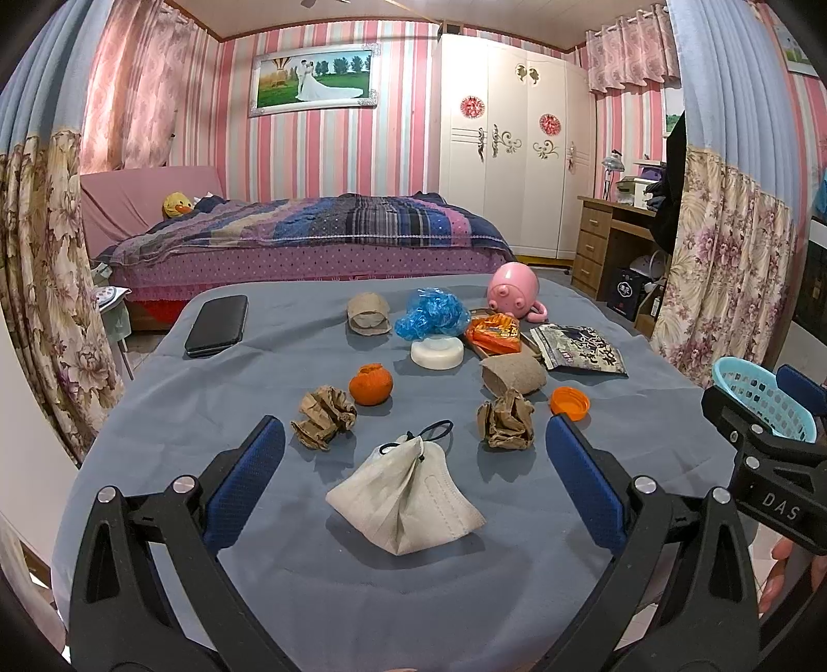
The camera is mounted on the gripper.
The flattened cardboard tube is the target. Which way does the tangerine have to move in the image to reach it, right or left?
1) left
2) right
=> 2) right
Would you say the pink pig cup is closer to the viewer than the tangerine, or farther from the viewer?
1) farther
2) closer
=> 1) farther
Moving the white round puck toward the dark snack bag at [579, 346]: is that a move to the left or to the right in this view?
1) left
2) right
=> 2) right
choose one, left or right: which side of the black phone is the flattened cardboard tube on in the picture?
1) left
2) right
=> 2) right
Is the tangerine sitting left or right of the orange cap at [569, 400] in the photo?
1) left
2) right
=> 1) left
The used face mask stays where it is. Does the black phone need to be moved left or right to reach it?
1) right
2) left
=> 1) right
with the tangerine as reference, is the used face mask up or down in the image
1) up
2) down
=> 2) down
